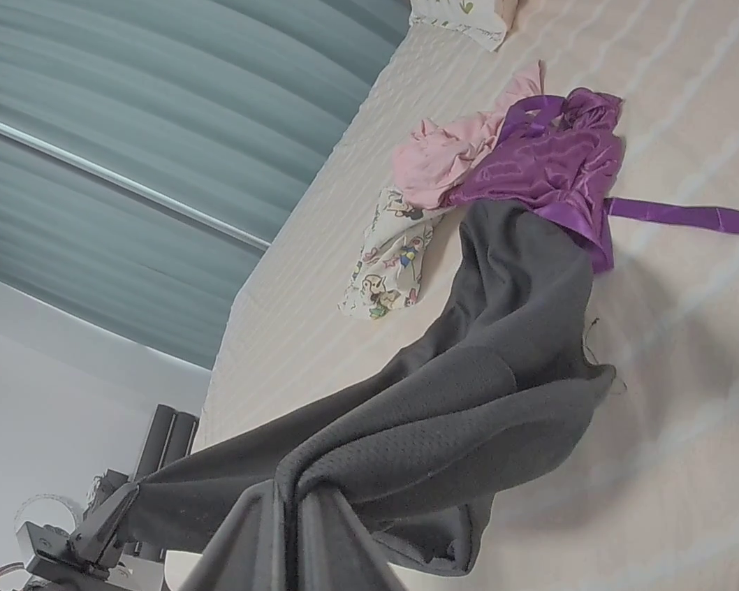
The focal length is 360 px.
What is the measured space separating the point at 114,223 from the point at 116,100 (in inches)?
31.88

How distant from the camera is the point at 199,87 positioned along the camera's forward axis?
1407 mm

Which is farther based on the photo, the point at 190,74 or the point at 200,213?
the point at 200,213

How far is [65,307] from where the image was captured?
2.32 metres

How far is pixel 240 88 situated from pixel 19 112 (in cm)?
131.3

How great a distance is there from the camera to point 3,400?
5.843ft

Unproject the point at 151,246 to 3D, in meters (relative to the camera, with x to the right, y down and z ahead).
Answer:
(-1.369, -0.318, 2.015)

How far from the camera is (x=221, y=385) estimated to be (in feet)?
4.51

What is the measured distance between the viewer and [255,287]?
160.1 centimetres

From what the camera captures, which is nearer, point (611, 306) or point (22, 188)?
point (611, 306)

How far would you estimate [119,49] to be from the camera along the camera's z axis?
1195mm

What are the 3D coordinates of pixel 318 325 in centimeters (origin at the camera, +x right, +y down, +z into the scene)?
(-11.2, 6.7, 80.8)

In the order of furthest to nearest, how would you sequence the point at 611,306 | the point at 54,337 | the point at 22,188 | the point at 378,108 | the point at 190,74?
1. the point at 54,337
2. the point at 22,188
3. the point at 190,74
4. the point at 378,108
5. the point at 611,306

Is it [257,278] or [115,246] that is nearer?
[257,278]

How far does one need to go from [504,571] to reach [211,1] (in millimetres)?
1862

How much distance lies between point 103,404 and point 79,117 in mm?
2168

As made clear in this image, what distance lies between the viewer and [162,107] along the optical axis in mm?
1437

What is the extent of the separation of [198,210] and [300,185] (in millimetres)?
612

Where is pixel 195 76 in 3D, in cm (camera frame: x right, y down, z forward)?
(-74.3, -101.6, 136.6)

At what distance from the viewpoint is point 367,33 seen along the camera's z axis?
4.450 ft

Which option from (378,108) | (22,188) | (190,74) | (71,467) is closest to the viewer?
(378,108)

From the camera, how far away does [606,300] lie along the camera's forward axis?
0.30 meters

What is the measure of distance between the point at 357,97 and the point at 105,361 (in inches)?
107.23
